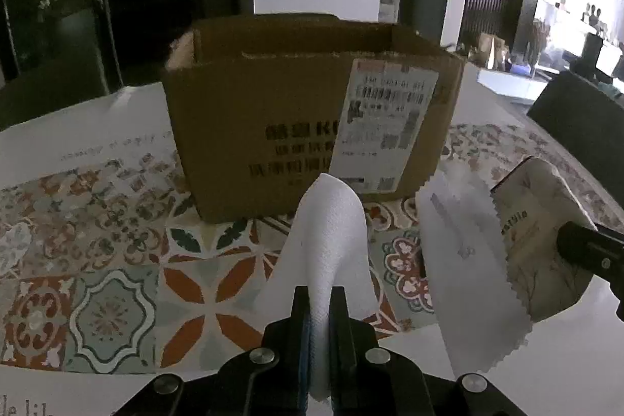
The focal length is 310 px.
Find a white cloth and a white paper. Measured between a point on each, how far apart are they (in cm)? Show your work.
White cloth: pixel (323, 255), depth ≈ 12.6 cm
White paper: pixel (388, 97), depth ≈ 22.4 cm
Offset across the image ≈ 12.0 cm
Depth offset = 22.4 − 12.6 = 9.8 cm
Total distance = √(offset across the image² + depth offset²) = √(12.0² + 9.8²) = 15.5 cm
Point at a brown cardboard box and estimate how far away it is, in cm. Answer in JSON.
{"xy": [255, 91], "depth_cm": 19.8}
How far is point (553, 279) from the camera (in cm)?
12.1
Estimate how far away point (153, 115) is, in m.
0.45
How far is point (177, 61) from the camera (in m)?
0.21
